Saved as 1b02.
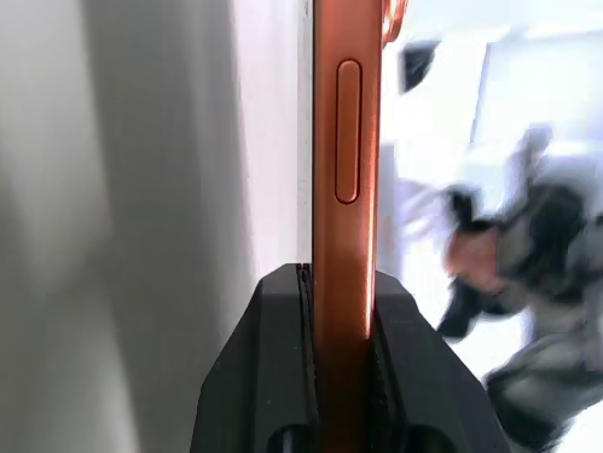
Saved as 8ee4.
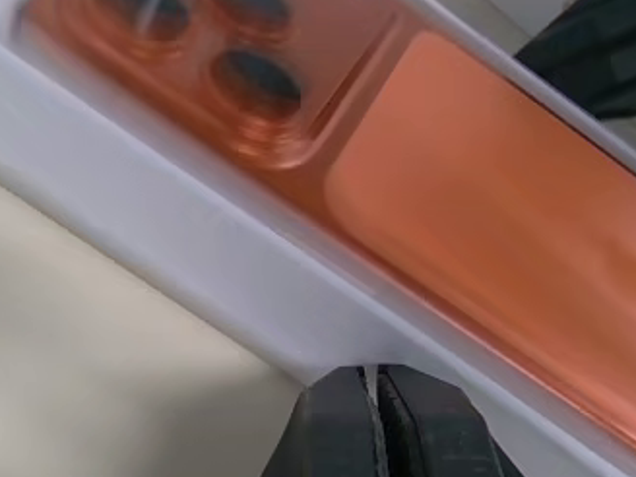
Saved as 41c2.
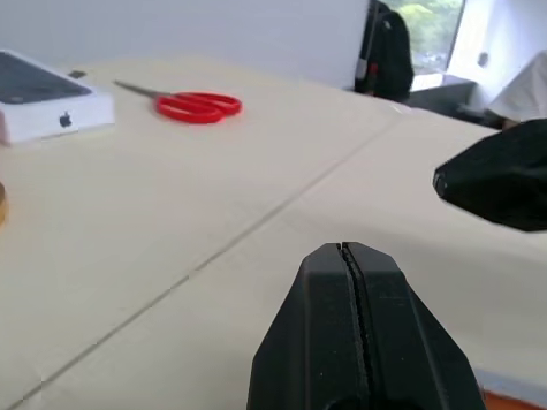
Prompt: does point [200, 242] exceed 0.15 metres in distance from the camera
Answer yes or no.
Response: yes

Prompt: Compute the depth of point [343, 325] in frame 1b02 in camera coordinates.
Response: approximately 0.069 metres

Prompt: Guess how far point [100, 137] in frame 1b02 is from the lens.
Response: approximately 0.090 metres

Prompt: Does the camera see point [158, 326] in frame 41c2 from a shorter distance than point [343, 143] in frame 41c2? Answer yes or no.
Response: yes

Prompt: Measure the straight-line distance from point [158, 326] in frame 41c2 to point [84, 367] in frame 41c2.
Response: approximately 0.035 metres

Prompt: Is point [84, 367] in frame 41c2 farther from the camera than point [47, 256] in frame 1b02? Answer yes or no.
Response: yes

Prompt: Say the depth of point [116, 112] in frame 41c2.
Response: approximately 0.464 metres

